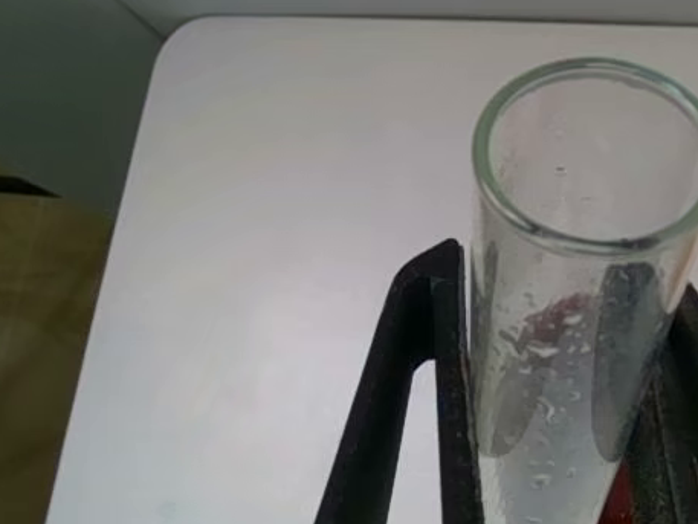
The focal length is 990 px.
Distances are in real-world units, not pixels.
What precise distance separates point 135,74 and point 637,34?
1.111 ft

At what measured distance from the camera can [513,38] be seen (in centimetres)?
45.6

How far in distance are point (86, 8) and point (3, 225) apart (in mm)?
1132

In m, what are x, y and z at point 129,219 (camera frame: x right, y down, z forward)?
(-0.108, -0.021, 0.510)

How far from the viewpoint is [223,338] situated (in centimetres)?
47.1

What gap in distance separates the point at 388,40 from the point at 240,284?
0.450ft

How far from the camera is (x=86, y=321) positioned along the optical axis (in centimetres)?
150.5

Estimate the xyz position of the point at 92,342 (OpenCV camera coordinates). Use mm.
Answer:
(-124, 40, 499)

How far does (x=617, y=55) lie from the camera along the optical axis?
1.424 feet

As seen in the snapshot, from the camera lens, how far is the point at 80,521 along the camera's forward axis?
47.5 centimetres

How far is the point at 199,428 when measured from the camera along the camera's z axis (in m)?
0.46

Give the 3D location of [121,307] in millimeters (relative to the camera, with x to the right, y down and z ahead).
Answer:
(-109, 23, 497)

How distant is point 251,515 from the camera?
442mm

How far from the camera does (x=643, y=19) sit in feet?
1.40

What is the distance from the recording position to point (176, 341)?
1.576ft
